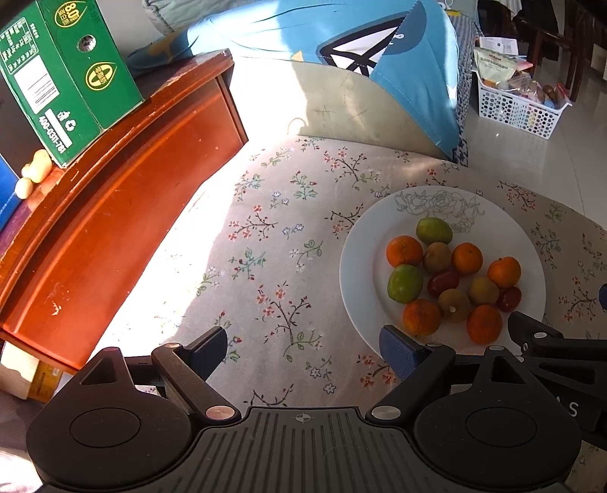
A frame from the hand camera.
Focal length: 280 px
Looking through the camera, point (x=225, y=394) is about 22.5cm away.
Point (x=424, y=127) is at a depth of 28.5cm.
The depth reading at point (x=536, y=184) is 67.7cm.
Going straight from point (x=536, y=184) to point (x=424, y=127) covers 74.6cm.
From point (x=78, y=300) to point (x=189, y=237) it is 16.5cm.
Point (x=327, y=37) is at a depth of 24.5cm.
